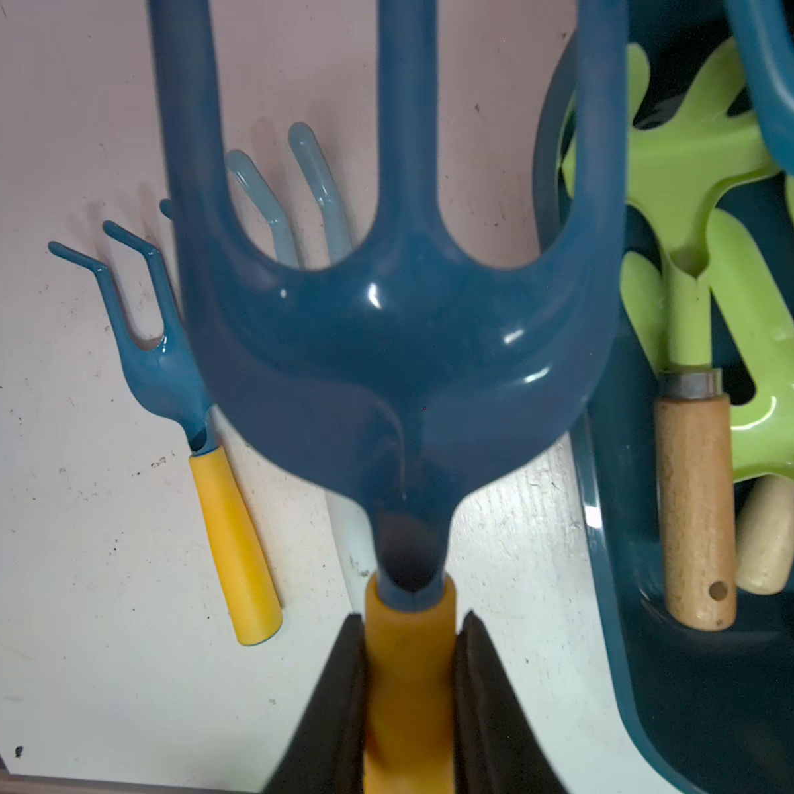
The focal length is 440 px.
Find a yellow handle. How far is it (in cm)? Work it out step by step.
Location: (230, 530)
Edges: (206, 454), (264, 640)
Apparent span = √((264 − 206)² + (640 − 454)²) = 195 px
True span ≈ 9.8 cm
Depth = focal length × true span / apparent span = 440 × 9.8 / 195 = 22.1 cm
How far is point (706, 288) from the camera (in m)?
0.14
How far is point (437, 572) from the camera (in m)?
0.08
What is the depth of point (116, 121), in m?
0.20
